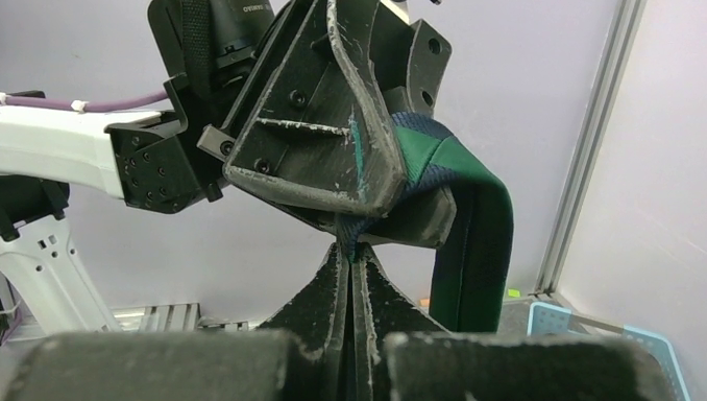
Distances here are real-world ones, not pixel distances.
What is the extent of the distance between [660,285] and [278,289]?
65.1cm

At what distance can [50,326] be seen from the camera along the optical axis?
1.457 feet

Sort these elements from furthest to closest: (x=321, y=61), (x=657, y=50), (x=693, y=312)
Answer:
(x=657, y=50), (x=693, y=312), (x=321, y=61)

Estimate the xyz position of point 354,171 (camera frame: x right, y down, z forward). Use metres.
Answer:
(0.000, -0.008, 0.126)

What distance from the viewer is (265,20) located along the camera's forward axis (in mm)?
250

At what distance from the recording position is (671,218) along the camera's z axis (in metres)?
0.696

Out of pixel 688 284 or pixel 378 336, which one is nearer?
pixel 378 336

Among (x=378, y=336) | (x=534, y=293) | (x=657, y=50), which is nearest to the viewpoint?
(x=378, y=336)

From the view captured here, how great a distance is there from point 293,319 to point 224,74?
20.3cm

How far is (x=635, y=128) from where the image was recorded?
75.2 centimetres

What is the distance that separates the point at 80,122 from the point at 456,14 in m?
0.568

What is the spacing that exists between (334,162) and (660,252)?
76.8 cm

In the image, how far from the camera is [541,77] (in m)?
0.774

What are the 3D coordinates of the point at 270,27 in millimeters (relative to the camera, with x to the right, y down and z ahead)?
(-44, -92, 240)

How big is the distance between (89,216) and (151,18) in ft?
1.838

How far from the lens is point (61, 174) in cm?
34.3

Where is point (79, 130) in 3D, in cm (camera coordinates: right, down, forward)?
(-19.3, -5.0, 31.7)

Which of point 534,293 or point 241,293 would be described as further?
point 534,293

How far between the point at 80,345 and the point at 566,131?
910 millimetres

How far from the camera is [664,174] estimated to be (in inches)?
27.73

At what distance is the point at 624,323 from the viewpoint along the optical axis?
79.2 cm

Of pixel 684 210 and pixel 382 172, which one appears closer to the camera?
pixel 382 172

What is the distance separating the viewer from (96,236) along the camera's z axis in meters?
0.737
